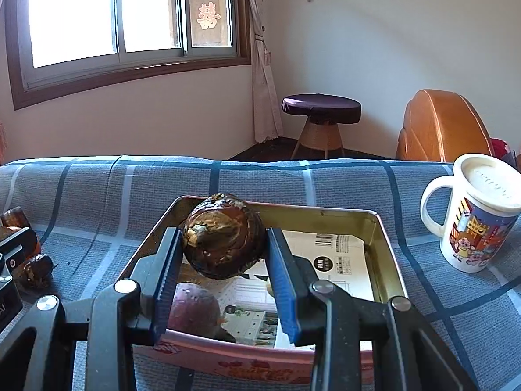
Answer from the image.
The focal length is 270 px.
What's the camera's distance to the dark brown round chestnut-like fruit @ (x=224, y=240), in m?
around 0.105 m

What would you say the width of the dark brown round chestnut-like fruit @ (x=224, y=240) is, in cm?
around 3.6 cm

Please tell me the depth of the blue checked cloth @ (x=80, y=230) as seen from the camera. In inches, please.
around 11.1 in

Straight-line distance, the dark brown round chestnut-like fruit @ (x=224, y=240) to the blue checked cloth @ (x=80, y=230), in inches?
around 9.8 in

